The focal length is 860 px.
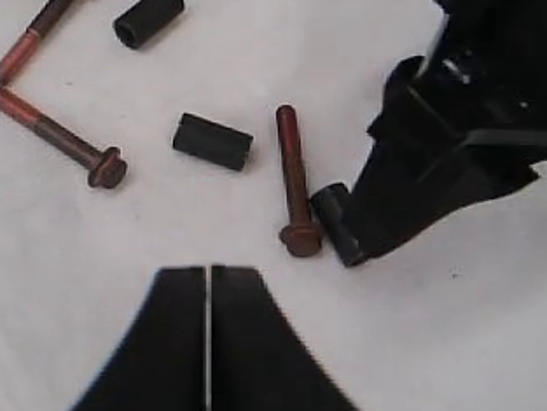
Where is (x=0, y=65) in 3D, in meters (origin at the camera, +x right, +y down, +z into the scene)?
(-0.127, -0.064, 0.389)

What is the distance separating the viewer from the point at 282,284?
0.388 metres

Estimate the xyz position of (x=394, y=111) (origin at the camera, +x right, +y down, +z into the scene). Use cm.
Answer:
(3.9, -3.0, 28.0)

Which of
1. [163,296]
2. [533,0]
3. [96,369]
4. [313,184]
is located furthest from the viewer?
[313,184]

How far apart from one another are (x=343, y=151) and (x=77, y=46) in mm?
140

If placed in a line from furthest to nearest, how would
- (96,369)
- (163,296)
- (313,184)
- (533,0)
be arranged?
(313,184) > (96,369) > (533,0) > (163,296)

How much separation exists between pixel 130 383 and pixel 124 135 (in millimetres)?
321

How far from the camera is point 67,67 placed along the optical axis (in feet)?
1.333

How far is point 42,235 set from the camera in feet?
1.220

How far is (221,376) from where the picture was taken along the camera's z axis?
100 mm

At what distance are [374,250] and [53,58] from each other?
18.3 centimetres

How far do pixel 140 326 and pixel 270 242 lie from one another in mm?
296

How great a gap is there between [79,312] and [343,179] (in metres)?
0.138

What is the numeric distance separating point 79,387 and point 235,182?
0.374 feet

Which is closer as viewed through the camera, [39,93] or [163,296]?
[163,296]

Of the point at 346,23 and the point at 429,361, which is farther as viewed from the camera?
the point at 346,23

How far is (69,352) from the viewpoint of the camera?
0.356 m

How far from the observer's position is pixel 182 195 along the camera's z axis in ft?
1.293

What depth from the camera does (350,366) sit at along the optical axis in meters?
0.379

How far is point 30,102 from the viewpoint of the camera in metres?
0.395

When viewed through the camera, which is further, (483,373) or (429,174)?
(483,373)

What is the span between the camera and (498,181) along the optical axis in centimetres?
28.9

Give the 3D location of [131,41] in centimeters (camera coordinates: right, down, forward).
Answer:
(-6.9, -8.1, 41.5)
